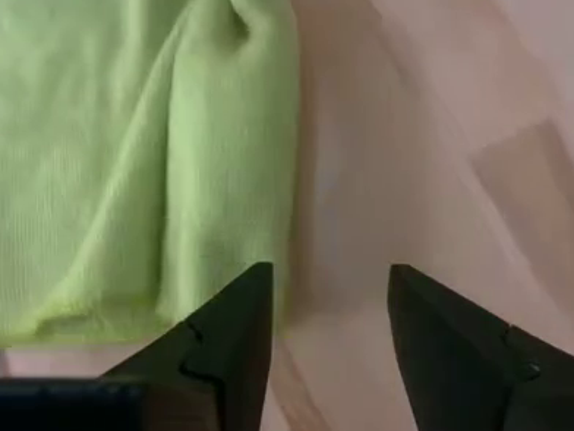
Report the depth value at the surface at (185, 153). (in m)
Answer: Close to 0.165 m.
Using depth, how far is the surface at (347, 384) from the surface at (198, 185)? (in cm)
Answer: Straight line: 8.4 cm.
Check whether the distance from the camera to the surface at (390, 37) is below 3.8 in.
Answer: no
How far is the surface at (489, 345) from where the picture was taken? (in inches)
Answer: The surface at (489, 345) sits about 2.7 in away.
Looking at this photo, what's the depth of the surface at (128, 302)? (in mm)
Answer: Its depth is about 173 mm.
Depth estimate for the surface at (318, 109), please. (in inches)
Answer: It's 7.1 in away.
